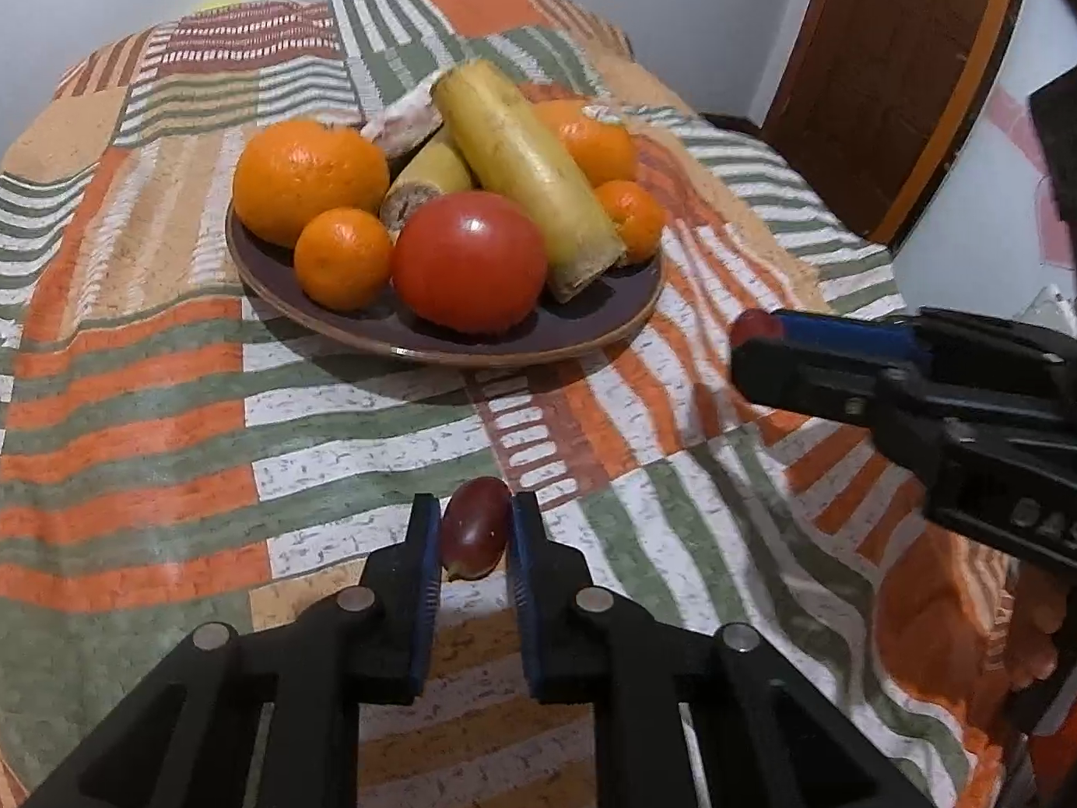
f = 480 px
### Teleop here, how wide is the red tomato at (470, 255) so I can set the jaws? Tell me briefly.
Close to 4.7 cm.

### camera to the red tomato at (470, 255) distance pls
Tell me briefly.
Maybe 13.7 cm.

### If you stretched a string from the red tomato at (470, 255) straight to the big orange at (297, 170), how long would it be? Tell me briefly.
Estimated: 7.2 cm.

